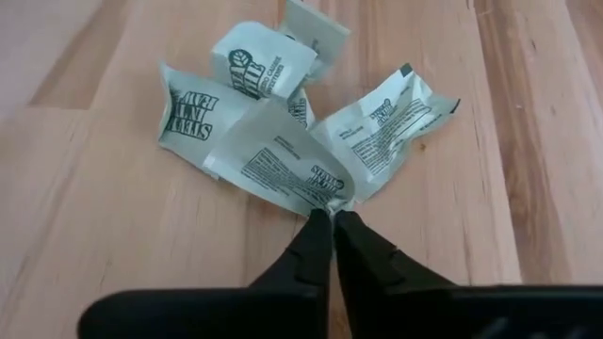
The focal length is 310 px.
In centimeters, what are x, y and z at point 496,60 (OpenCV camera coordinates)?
(8.8, -5.2, 14.0)

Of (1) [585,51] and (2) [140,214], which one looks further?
(1) [585,51]

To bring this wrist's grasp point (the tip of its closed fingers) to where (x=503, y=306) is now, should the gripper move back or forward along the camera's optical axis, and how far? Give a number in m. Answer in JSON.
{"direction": "back", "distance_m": 0.075}

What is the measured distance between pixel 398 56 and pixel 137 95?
4.98 inches

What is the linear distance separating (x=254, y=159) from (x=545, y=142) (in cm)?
11.7

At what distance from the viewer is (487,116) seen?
0.13 meters

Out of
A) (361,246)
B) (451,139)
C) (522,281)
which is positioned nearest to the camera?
(361,246)

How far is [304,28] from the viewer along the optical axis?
12.3 cm

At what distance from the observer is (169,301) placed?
0.03 m

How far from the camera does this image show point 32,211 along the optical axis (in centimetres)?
12.1

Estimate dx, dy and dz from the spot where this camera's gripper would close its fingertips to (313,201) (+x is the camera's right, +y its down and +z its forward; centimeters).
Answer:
(-0.8, -0.7, 0.3)

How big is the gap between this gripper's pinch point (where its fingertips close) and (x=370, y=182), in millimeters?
20

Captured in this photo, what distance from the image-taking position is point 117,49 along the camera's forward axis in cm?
15.8

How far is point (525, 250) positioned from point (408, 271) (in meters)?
0.07

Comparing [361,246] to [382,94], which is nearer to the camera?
[361,246]

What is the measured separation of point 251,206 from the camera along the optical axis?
11.7 centimetres

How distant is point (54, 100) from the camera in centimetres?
14.5

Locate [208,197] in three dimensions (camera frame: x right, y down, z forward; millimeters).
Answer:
(-39, 10, 119)

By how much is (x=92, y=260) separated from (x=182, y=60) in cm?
9.9

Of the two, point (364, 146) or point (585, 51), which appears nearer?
point (364, 146)

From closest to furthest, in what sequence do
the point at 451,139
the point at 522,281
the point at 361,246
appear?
the point at 361,246, the point at 522,281, the point at 451,139

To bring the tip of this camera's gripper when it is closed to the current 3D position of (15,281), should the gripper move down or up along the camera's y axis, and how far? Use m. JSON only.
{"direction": "down", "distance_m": 0.022}

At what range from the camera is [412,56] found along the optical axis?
0.472 feet

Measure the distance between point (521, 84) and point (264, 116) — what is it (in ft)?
0.38

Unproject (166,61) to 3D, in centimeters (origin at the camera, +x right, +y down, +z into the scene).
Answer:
(-7.1, -5.5, 15.2)

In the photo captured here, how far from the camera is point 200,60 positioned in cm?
15.1

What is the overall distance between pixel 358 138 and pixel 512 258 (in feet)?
0.22
